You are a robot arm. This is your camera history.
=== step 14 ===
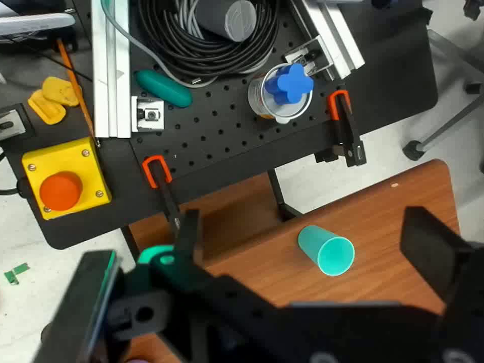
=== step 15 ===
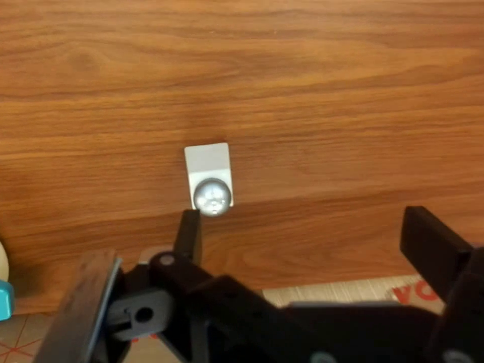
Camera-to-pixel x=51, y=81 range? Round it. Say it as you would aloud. twenty-eight centimetres
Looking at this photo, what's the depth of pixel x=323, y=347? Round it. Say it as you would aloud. seven centimetres
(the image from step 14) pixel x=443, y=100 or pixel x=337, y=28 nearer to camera pixel x=337, y=28
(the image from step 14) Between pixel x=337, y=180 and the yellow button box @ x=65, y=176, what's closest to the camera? the yellow button box @ x=65, y=176
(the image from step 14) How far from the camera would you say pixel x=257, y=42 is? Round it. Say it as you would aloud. forty-eight centimetres
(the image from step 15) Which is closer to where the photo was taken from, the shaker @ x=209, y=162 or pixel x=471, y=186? the shaker @ x=209, y=162
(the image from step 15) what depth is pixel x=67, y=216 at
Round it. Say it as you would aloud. thirty-three centimetres
